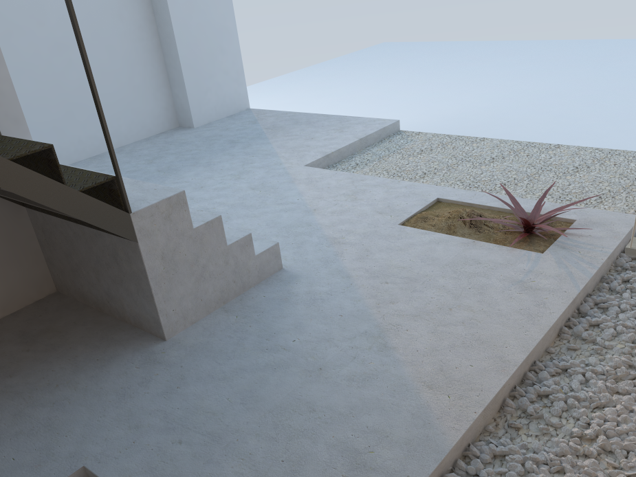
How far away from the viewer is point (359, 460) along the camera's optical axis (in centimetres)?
226

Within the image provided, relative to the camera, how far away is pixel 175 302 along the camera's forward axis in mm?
3208

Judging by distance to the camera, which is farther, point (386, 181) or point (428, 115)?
point (428, 115)

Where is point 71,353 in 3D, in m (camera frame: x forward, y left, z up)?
(3.19, 1.32, -0.61)

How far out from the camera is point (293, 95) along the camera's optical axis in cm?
1251

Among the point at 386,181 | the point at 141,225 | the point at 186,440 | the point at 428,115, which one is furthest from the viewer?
the point at 428,115

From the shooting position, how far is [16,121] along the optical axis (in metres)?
3.56

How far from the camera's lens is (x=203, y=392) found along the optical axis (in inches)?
108

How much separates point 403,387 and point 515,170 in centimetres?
322

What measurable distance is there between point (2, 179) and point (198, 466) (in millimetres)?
1373

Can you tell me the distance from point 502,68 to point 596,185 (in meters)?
8.37

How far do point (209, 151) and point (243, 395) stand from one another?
4.24 m

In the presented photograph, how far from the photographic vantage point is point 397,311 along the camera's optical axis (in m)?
3.21

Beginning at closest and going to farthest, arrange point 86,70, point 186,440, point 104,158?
point 186,440, point 86,70, point 104,158

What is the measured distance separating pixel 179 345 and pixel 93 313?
75 cm

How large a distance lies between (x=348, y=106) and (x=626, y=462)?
9.43m

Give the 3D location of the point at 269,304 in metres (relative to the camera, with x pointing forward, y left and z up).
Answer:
(3.43, 0.27, -0.38)

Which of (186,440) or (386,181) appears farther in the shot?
(386,181)

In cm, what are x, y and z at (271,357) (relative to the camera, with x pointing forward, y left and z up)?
(295, 23, -59)

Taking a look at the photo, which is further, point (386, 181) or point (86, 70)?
point (386, 181)

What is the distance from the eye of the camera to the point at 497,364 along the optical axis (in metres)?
2.71

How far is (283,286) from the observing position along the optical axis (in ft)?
11.8

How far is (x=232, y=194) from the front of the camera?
5.20m
